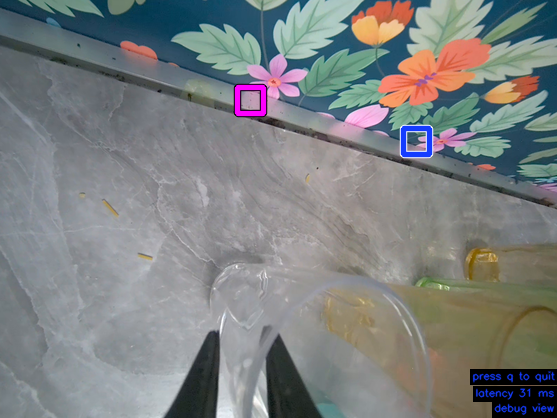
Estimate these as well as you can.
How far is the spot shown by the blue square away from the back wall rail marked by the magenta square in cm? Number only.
23.9

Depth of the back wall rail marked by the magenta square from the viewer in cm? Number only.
25.4

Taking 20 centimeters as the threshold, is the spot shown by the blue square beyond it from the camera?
Yep

